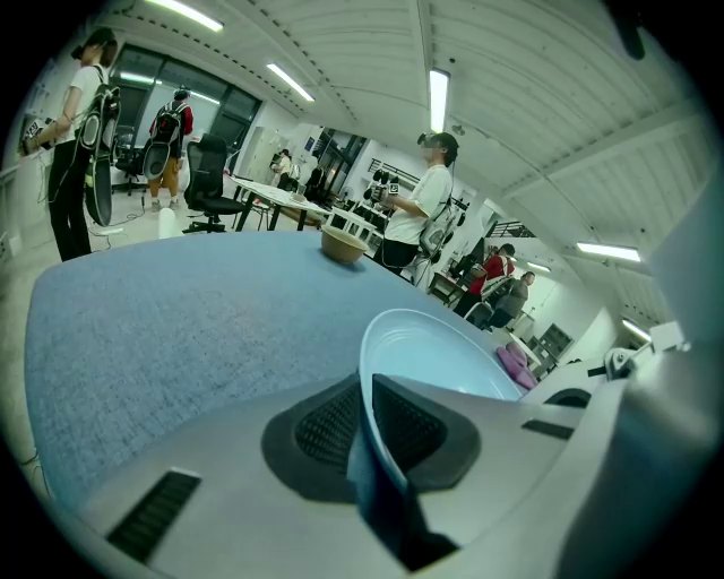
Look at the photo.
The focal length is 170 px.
- Which lies at the greater depth: the surface at (231, 158) or the bowl at (342, 245)?
- The surface at (231, 158)
- So how far away from us is the surface at (306, 322) in this picture, in centimetres? No need to be exact. Say it as you would aloud.
- Seventeen centimetres
- distance from camera to the surface at (402, 352), in centimetres? No need to be exact. Say it as you would aloud.
- Nineteen centimetres
- Range to the surface at (334, 296), in centimetres? No need to be exact. Say it as you would aloud.
- Twenty-three centimetres
- distance from camera to the surface at (238, 277), in centimetres? No need to be exact. Say it as you would aloud.
- Seventeen centimetres
- Please report the distance between the lens and the surface at (281, 383). (Unit: centimetres) No need to be exact. Say it as you would aloud.
- Ten centimetres
